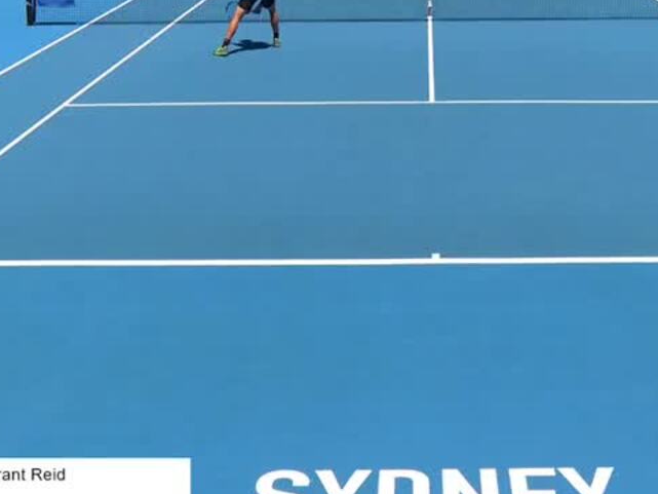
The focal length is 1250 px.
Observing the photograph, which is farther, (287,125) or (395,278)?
(287,125)

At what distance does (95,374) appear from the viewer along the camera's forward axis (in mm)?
8223

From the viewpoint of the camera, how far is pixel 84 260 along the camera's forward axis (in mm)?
10493

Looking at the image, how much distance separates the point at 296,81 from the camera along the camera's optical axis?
1792 centimetres

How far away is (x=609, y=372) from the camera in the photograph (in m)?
7.95

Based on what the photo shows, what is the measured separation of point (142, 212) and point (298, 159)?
2.35m

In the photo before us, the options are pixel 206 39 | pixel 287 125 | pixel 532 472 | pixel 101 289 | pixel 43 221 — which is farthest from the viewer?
pixel 206 39

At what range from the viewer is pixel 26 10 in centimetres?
2483

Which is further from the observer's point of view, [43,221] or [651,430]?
[43,221]

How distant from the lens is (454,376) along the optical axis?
7.99 m

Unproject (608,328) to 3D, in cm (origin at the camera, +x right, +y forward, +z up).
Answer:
(196, 867, -57)

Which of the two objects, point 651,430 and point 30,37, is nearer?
point 651,430

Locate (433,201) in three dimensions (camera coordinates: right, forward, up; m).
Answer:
(1.00, 11.86, 0.43)

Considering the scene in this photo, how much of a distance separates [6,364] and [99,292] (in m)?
1.40

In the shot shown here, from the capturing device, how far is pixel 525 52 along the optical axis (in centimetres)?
1984

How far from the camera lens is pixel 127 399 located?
7816 mm

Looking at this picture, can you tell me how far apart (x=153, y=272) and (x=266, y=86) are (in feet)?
26.0

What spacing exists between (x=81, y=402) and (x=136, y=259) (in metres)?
2.80

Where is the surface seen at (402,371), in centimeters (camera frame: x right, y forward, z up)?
(48, 810, -80)

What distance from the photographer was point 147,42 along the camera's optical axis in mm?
21714

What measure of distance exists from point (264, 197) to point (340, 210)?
34.3 inches

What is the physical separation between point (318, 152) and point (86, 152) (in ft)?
8.51

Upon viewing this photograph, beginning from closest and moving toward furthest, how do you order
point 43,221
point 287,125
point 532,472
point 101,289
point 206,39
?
1. point 532,472
2. point 101,289
3. point 43,221
4. point 287,125
5. point 206,39
